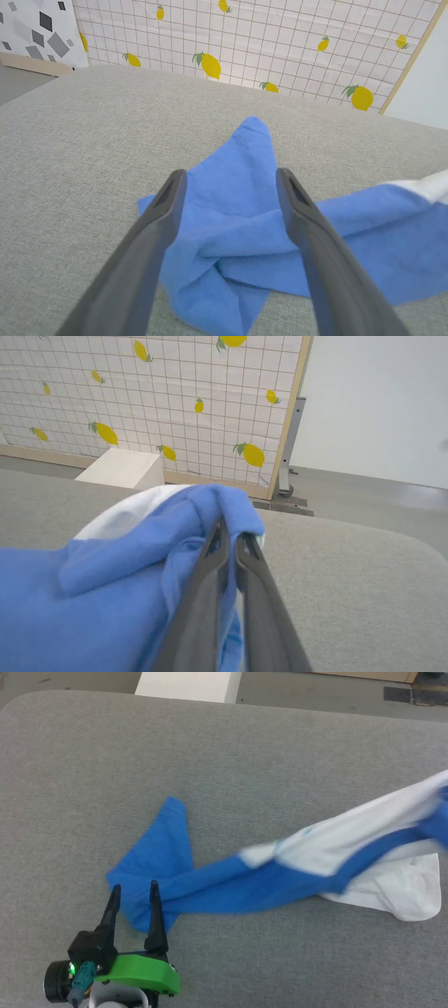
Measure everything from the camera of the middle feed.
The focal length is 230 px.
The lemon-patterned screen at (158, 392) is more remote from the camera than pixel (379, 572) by 0.434m.
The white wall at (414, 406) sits 0.790m from the camera.
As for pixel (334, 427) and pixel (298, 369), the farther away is pixel (334, 427).
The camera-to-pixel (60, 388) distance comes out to 0.817m.
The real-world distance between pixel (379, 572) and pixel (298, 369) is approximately 0.571m.
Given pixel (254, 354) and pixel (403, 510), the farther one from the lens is pixel (403, 510).
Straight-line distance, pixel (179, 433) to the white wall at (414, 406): 0.847m.
